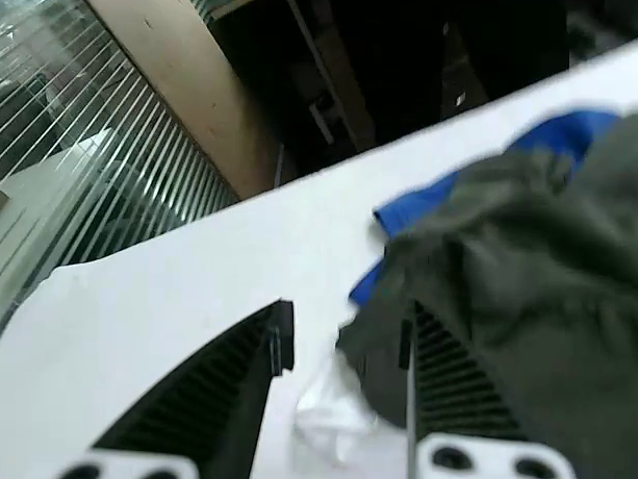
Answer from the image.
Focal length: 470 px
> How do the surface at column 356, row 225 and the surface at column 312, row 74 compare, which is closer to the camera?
the surface at column 356, row 225
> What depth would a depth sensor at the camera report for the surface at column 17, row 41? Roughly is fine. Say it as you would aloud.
eighty-three centimetres
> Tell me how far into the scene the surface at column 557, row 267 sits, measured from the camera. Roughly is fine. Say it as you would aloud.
twenty-seven centimetres
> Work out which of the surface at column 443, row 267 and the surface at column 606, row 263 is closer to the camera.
the surface at column 606, row 263
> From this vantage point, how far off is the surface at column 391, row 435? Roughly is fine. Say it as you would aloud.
twenty-seven centimetres
